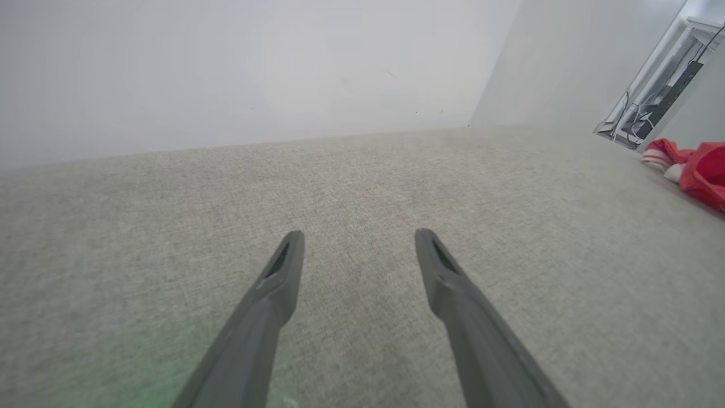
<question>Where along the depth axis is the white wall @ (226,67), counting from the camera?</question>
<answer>31.2 cm</answer>
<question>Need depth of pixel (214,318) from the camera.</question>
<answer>10.4 cm</answer>
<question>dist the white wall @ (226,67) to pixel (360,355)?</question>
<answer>33.1 cm</answer>
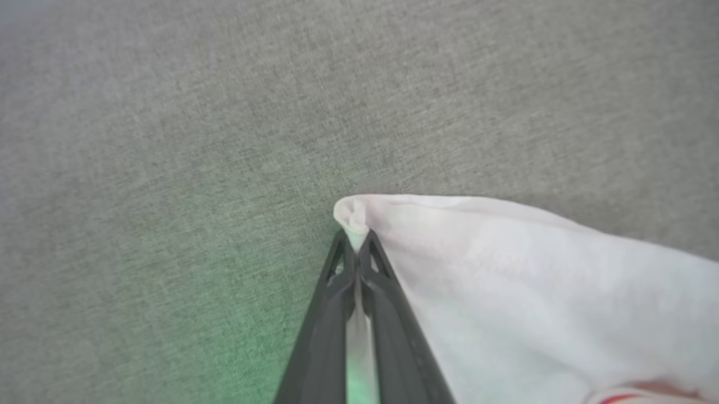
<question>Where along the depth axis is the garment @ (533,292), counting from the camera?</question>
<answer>10.8 cm</answer>
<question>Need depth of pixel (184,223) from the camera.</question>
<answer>11.3 cm</answer>
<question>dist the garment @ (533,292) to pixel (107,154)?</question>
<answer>18.4 cm</answer>
